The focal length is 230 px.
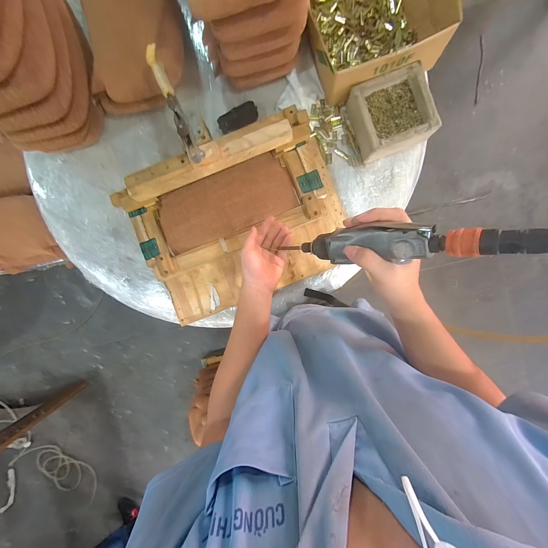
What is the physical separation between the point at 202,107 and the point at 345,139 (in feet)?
1.367

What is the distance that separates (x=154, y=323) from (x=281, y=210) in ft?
4.155

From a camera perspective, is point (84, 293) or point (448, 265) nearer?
point (448, 265)

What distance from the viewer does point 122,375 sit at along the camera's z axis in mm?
1616

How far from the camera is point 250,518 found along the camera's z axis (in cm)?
16.7

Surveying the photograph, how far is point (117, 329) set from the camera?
4.976ft

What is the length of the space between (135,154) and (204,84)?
0.279m

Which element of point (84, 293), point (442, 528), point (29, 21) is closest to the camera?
point (442, 528)

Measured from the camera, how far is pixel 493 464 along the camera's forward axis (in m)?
0.161

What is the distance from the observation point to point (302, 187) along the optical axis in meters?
0.597

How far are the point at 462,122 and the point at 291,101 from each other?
152.3cm

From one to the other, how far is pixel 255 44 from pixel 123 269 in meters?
0.661

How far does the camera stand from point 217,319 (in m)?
0.675

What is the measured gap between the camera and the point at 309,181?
59.7 centimetres

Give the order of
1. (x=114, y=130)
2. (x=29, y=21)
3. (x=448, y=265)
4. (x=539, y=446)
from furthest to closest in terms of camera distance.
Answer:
(x=448, y=265) > (x=114, y=130) > (x=29, y=21) > (x=539, y=446)

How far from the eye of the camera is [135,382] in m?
1.609

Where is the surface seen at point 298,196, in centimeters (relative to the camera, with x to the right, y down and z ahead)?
(6.4, -19.8, 60.1)

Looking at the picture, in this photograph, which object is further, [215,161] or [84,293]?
[84,293]

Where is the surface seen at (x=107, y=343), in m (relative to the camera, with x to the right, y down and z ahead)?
(-1.083, 0.453, 1.516)

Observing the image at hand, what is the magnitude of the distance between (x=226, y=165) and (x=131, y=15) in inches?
16.28

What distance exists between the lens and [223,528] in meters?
0.169

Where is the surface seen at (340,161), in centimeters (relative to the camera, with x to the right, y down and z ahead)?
(18.4, -31.1, 64.8)

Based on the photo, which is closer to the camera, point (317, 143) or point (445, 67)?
point (317, 143)
